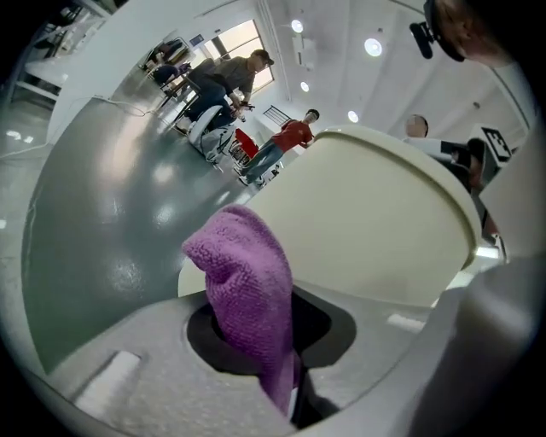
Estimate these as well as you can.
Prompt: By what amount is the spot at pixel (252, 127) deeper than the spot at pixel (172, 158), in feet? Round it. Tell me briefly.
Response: Close to 21 feet.

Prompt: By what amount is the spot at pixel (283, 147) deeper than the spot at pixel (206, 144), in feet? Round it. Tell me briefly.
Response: Close to 3 feet.

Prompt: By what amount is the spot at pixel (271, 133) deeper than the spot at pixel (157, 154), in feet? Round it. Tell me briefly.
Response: Close to 20 feet.

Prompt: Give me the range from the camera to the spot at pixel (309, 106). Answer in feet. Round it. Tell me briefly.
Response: 19 feet, roughly.

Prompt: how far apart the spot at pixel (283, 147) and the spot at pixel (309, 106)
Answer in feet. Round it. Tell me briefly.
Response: Estimated: 22 feet.

